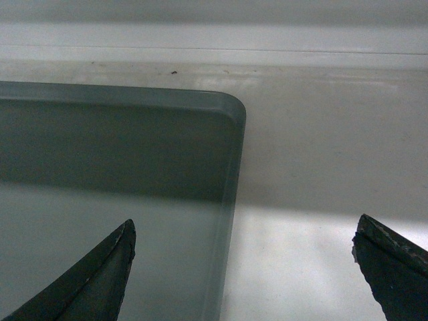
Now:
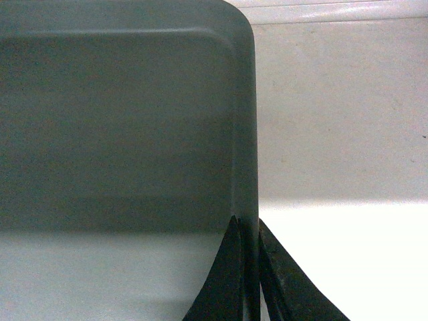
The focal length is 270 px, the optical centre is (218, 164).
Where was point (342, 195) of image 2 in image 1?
[347, 211]
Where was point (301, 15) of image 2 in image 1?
[310, 59]
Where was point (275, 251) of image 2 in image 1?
on the gripper
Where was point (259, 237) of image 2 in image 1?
on the gripper
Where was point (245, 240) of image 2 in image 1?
on the gripper
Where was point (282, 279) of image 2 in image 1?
on the gripper
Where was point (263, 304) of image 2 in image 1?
on the gripper
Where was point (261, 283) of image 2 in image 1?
on the gripper
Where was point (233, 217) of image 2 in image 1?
on the gripper
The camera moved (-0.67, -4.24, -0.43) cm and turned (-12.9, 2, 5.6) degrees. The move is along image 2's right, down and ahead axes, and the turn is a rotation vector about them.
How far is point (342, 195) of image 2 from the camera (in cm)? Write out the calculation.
Same point in image 1: (347, 211)
Lens distortion: small
Corrected for the turn = (347, 211) rotated by (12.9, -2, -5.6) degrees = (336, 138)
Disparity in y = 138 − 195 = -57 px
Pixels from centre = 138 − 164 = -26 px
Depth = (focal length × move down − pixels from centre × move ahead) ÷ disparity = (270 × (-4.24) − (-26) × (-0.43)) ÷ (-57) = (-1144.8 − 11.18) ÷ (-57) = -1155.98 ÷ (-57) = 20.3 cm
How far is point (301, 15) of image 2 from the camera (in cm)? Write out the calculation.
Same point in image 1: (310, 59)
Lens distortion: small
Corrected for the turn = (310, 59) rotated by (12.9, -2, -5.6) degrees = (296, -27)
Disparity in y = -27 − 15 = -42 px
Pixels from centre = -27 − 164 = -191 px
Depth = (focal length × move down − pixels from centre × move ahead) ÷ disparity = (270 × (-4.24) − (-191) × (-0.43)) ÷ (-42) = (-1144.8 − 82.13) ÷ (-42) = -1226.93 ÷ (-42) = 29.2 cm
